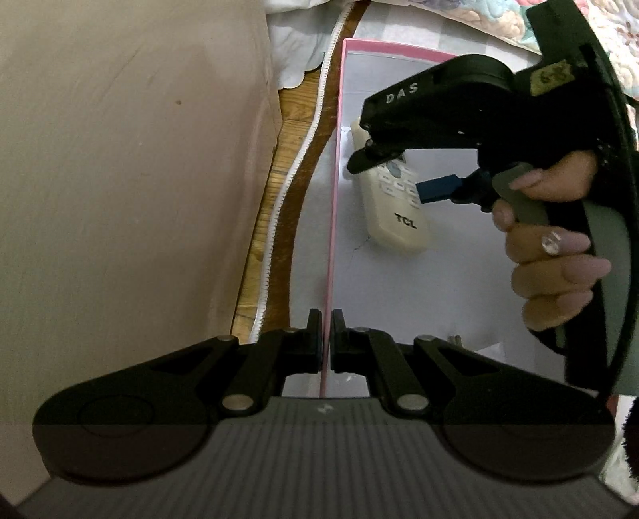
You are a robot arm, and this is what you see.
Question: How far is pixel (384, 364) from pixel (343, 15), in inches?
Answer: 12.2 in.

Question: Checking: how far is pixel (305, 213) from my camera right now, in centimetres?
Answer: 25.3 cm.

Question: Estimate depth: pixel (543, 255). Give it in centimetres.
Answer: 10.4 cm.

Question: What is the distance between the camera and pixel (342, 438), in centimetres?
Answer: 4.9 cm.

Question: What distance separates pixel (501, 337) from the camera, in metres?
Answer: 0.211 m.

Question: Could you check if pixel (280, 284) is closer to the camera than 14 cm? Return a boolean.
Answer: False

